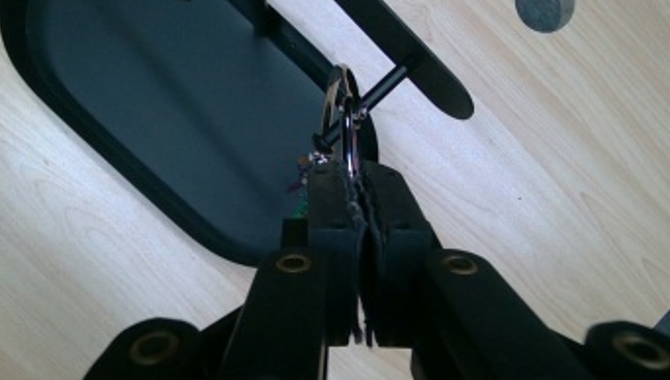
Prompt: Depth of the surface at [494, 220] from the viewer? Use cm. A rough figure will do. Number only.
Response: 34

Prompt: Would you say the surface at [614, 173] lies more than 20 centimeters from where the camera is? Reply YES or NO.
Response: YES

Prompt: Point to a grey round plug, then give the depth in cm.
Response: [545, 0], 34 centimeters

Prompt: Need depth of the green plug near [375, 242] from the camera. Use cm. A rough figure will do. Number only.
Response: no green plug in this image

